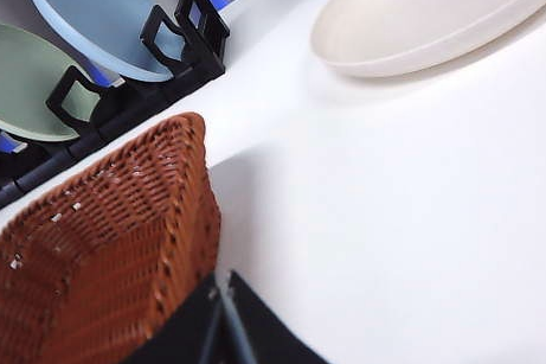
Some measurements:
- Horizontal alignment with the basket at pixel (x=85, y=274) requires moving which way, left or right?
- left
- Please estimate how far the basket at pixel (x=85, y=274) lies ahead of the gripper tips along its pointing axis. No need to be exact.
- 25 cm
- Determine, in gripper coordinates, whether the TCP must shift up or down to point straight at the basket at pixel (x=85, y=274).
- down
